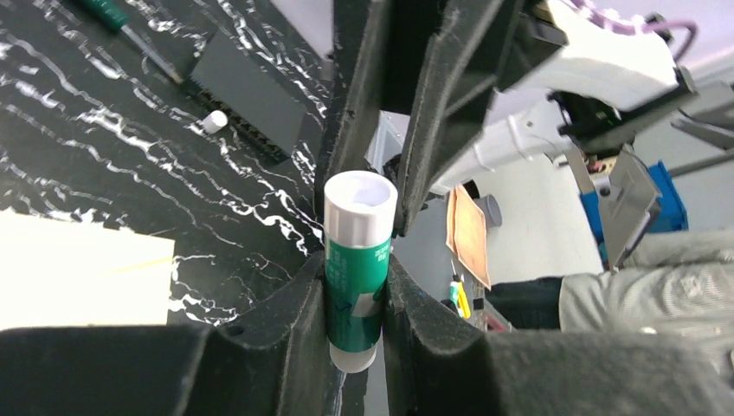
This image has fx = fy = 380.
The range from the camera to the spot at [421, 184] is 11.2 centimetres.
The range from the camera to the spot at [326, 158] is 10.9 centimetres.
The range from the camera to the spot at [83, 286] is 29.8 centimetres.
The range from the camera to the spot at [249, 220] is 45.8 centimetres.
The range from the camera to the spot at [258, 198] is 47.9 centimetres.
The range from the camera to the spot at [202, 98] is 44.5 centimetres.
